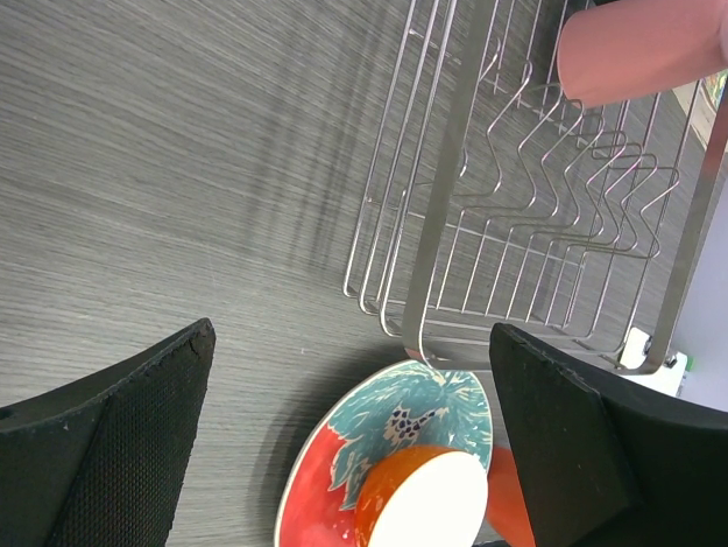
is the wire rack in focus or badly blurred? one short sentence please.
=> the wire rack looks reasonably sharp and in focus.
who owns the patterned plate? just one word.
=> unknown
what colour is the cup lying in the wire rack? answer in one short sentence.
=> the cup in the rack is pink.
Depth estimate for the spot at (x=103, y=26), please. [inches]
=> 8.5 inches.
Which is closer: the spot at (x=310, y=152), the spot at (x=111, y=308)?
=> The spot at (x=111, y=308).
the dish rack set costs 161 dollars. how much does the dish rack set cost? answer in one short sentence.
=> it costs 161 dollars.
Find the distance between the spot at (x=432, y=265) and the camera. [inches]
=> 8.4 inches.
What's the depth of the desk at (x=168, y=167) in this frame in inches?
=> 9.6 inches.
